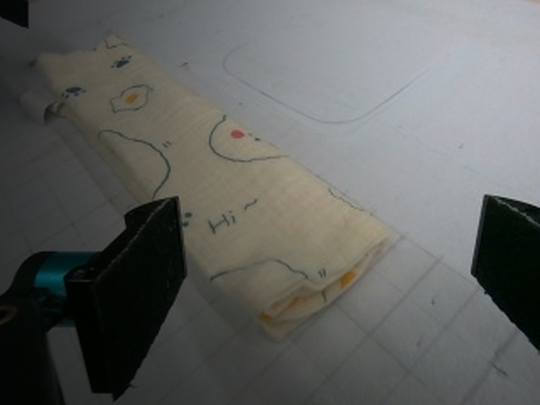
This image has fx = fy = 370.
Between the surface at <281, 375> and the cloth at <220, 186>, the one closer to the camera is the surface at <281, 375>.
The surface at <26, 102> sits 288 millimetres from the camera.
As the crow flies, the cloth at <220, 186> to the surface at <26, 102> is 203 millimetres.
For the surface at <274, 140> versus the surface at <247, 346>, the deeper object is the surface at <274, 140>.
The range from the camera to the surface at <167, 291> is 91 millimetres.
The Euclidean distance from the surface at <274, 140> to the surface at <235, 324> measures 118 millimetres.
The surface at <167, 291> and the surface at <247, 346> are 72 millimetres apart.
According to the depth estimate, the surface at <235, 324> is 158 millimetres from the camera.
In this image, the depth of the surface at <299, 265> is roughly 142 millimetres.
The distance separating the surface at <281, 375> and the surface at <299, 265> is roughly 43 millimetres.
